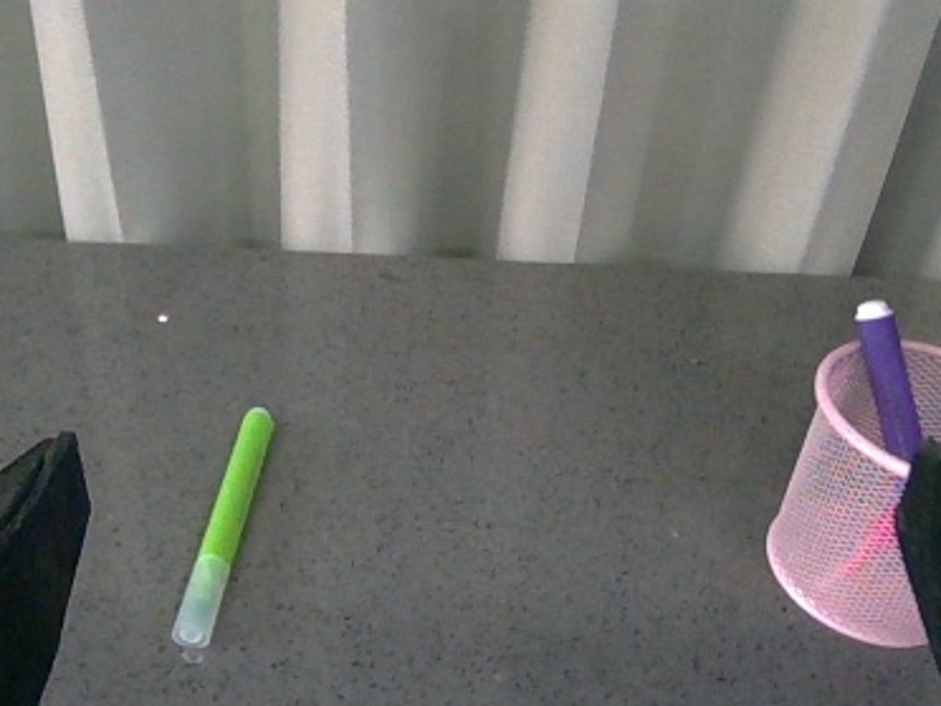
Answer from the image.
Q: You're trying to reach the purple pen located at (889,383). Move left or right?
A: Looks like right.
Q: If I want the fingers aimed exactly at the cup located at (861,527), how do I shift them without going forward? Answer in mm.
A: 176 millimeters to the right and 215 millimeters down.
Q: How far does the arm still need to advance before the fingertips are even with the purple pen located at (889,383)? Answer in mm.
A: Around 222 millimeters forward.
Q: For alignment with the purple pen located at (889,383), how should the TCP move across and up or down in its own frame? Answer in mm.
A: Move 175 millimeters to the right and 153 millimeters down.
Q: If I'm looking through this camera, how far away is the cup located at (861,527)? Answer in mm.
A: It's roughly 393 millimeters from the lens.
